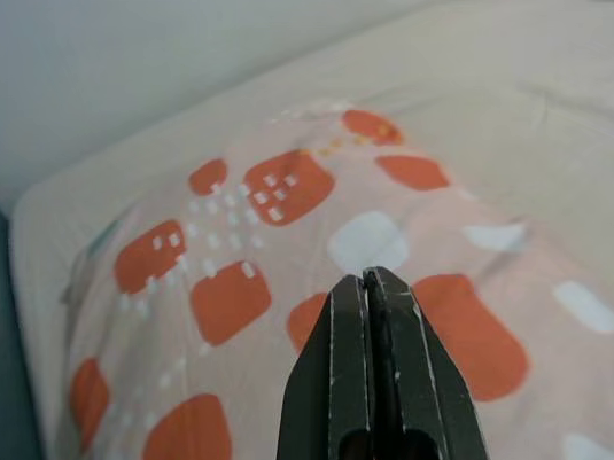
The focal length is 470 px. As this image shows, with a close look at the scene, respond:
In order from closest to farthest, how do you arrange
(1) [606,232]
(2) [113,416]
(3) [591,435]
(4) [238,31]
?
(3) [591,435] → (2) [113,416] → (1) [606,232] → (4) [238,31]

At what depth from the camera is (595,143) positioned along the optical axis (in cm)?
49.9

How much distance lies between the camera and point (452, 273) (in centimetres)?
25.6

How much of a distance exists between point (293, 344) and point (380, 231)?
0.091 meters

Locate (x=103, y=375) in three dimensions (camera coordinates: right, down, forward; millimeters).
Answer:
(-123, 89, 288)

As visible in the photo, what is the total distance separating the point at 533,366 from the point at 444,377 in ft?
0.553

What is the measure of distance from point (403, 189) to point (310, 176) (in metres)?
0.071

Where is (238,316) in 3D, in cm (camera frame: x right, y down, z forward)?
(-4.0, 5.0, 27.5)

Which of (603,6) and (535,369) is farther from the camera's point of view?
(603,6)

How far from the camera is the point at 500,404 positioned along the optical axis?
200 mm

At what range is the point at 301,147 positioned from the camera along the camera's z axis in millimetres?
387

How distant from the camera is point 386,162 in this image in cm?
35.6

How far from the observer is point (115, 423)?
26.2 cm

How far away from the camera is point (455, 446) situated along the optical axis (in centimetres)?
6.3

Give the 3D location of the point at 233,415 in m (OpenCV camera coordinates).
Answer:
(-0.036, 0.092, 0.233)

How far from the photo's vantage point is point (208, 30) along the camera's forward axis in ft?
2.651

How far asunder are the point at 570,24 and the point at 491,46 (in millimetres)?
157

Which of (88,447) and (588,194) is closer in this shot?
(88,447)

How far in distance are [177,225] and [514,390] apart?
10.02 inches

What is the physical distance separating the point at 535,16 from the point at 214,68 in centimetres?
59.9

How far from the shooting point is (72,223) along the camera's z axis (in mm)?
642

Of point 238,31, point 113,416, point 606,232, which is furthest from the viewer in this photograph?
point 238,31
